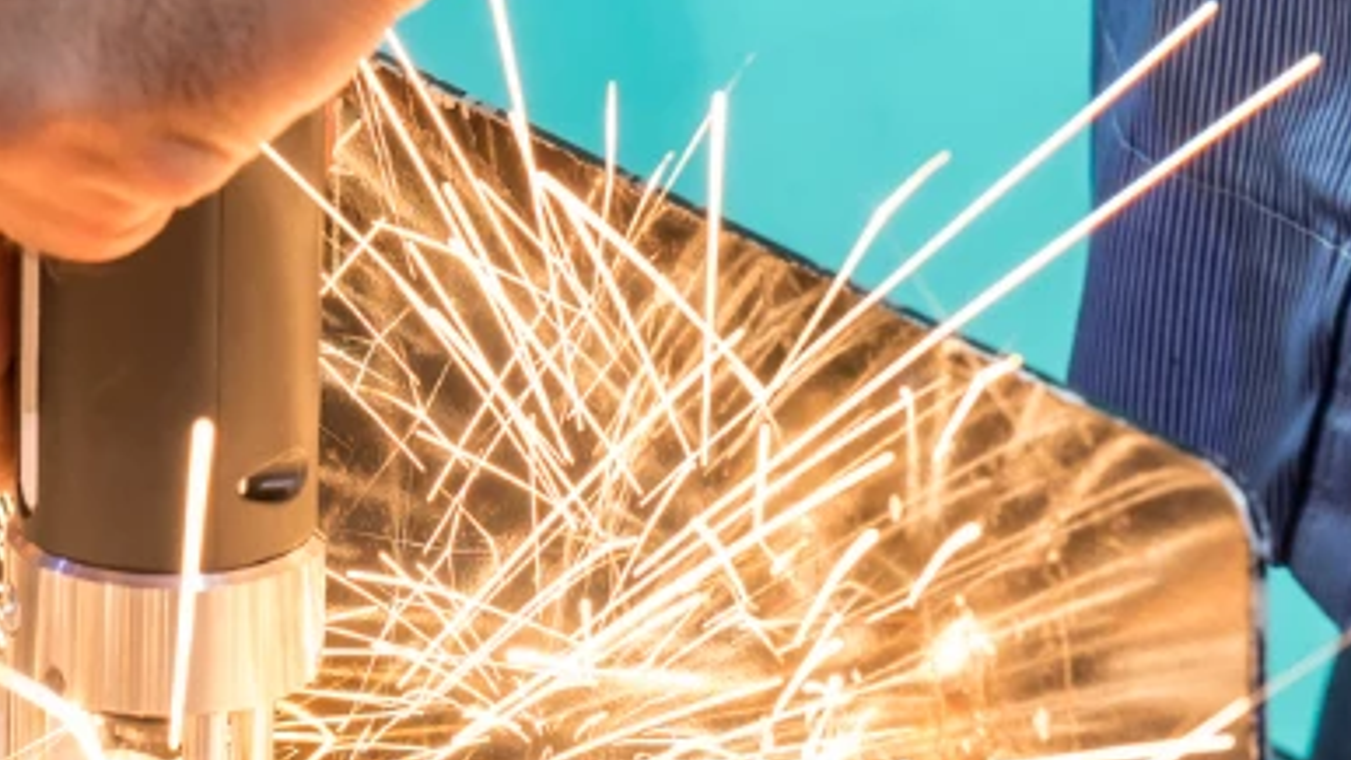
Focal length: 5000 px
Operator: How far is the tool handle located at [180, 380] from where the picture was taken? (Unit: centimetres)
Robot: 74 centimetres.
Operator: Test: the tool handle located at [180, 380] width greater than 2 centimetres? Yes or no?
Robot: Yes.
